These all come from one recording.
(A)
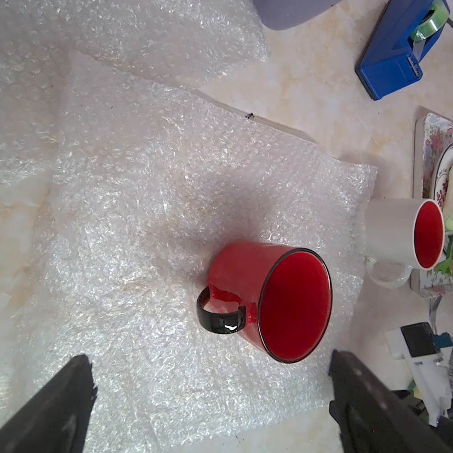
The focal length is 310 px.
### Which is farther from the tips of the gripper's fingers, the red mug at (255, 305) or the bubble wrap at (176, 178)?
the bubble wrap

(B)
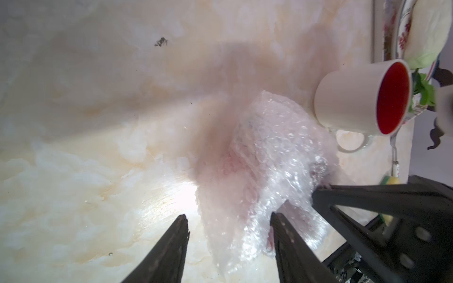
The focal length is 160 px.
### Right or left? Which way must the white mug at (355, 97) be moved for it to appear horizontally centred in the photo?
left

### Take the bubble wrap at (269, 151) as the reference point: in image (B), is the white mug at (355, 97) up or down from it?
up

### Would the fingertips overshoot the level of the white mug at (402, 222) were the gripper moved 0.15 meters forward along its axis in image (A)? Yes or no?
no

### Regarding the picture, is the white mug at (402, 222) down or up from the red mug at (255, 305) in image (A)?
up

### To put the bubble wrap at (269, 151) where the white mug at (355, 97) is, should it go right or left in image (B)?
right

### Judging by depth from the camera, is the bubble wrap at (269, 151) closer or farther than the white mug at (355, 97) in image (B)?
closer

